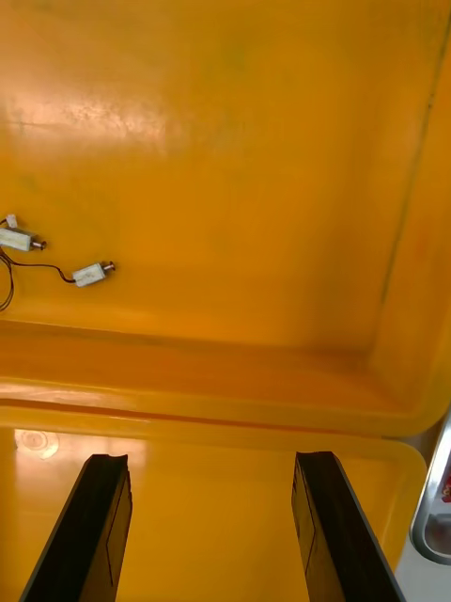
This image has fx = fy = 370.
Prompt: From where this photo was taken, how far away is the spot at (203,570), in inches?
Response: 13.2

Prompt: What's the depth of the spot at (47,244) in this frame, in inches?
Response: 9.9

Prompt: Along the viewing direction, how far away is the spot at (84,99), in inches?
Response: 8.9

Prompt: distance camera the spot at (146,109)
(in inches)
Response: 8.9

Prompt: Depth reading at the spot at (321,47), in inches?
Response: 8.6

